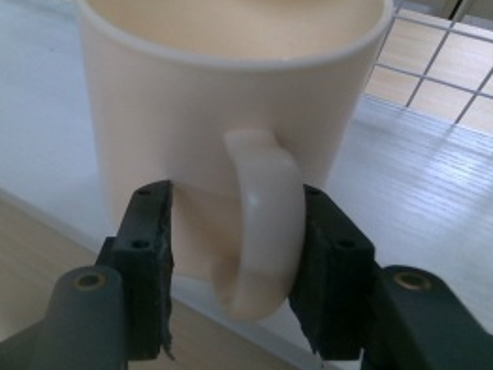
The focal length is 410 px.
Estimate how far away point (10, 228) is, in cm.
18.2
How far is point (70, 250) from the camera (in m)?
0.175
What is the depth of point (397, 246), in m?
0.163
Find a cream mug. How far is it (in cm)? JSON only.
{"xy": [230, 102], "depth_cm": 9.7}
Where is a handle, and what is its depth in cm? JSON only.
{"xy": [277, 252], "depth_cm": 8.0}
